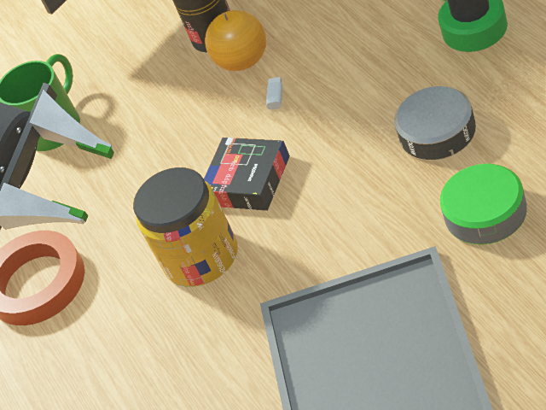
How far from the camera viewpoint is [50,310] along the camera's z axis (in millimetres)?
1469

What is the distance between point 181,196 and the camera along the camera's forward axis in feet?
4.548

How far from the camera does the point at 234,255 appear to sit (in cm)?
144.3

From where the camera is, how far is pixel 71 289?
147.7 cm

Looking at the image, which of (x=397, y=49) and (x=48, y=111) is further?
(x=397, y=49)

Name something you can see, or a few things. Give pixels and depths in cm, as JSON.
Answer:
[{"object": "can", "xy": [483, 203], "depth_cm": 136.0}, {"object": "plug", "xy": [274, 93], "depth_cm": 158.7}]

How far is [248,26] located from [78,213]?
597 millimetres

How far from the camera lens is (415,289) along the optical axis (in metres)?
1.355

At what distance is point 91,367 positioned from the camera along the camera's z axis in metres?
1.413

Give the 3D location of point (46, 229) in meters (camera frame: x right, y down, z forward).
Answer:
(-0.262, 0.028, 1.567)

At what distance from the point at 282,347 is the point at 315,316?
46mm

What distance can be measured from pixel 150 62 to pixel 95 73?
74mm

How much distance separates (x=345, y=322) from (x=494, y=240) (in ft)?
0.560

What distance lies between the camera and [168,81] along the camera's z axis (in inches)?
65.94

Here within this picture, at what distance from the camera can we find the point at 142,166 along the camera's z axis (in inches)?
62.57

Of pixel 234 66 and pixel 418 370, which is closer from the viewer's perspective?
pixel 418 370

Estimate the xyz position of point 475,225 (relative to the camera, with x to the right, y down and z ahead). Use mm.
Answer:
(202, 20, 1347)
